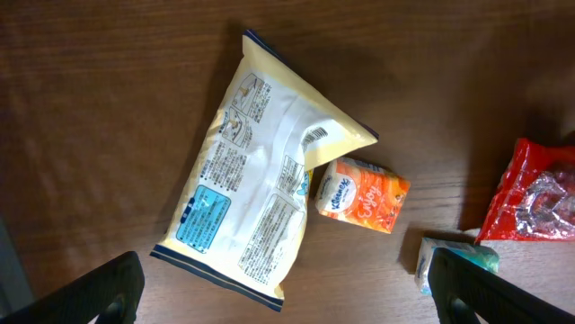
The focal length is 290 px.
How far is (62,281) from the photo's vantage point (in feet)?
1.00

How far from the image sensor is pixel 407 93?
0.891 feet

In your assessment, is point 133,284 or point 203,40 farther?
point 203,40

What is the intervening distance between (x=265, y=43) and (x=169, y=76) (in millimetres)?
93

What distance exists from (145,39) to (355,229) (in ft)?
0.88

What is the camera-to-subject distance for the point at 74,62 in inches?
10.04

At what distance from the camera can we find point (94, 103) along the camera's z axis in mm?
264

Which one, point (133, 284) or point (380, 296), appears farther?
point (380, 296)

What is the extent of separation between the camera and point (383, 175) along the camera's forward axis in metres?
0.26

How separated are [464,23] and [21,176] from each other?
43.8 centimetres

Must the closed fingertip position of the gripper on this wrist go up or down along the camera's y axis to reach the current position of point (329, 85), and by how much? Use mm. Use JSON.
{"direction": "up", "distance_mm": 105}

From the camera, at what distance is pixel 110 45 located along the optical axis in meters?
0.25

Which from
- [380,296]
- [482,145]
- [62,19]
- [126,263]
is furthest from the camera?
[380,296]

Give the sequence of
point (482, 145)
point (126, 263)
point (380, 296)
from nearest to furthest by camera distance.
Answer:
point (126, 263) → point (482, 145) → point (380, 296)

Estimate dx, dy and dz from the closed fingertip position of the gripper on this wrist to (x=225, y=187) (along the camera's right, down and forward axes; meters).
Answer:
(-0.056, -0.011, 0.167)

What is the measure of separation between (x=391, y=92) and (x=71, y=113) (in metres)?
0.30

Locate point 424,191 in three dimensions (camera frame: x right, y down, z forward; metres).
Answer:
(0.138, 0.029, 0.295)

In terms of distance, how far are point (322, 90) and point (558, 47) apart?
0.22 m

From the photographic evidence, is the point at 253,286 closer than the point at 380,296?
Yes

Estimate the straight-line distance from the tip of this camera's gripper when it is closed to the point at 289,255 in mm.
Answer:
174

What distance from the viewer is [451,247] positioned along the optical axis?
28.7 centimetres

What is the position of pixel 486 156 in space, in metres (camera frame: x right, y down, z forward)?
(0.198, -0.006, 0.289)

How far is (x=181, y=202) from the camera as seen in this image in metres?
0.27

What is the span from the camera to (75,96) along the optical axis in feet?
0.86

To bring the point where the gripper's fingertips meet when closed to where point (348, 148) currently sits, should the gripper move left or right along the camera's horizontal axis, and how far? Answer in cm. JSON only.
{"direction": "right", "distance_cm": 4.9}

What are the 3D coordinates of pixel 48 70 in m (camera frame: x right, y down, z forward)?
(-0.212, -0.081, 0.256)

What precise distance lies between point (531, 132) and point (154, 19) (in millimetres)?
368
